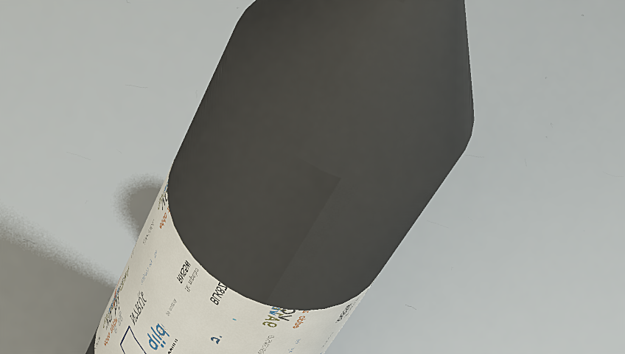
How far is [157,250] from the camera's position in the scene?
0.551 meters

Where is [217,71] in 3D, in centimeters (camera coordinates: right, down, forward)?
(-3.2, -3.6, 50.2)

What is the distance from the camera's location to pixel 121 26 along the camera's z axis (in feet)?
2.622

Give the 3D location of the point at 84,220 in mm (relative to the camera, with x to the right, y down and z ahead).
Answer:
(-110, 21, 715)

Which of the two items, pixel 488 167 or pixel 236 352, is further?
pixel 488 167

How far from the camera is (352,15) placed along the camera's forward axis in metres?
0.456

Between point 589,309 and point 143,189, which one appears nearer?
point 143,189

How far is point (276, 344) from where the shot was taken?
55.0 cm

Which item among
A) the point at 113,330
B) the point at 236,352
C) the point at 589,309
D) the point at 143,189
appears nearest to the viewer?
the point at 236,352

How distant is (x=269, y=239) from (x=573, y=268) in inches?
13.62

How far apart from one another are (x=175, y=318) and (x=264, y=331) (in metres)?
0.036

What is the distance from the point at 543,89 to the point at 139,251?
38.5 centimetres

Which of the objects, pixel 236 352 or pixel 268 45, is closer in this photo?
pixel 268 45

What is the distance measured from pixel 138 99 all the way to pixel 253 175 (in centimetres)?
29.7

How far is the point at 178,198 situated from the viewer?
1.738ft

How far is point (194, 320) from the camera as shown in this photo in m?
0.548

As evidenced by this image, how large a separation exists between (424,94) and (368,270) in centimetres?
8.6

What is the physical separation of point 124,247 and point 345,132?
272mm

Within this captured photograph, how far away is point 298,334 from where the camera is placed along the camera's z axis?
21.53 inches

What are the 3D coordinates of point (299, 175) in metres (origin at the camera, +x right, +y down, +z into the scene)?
(-0.004, 0.000, 0.475)

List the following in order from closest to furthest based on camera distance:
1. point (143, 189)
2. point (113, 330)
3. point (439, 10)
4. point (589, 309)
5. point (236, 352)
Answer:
point (439, 10) → point (236, 352) → point (113, 330) → point (143, 189) → point (589, 309)

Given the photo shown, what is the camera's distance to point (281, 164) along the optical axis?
18.73 inches

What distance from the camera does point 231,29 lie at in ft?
2.710
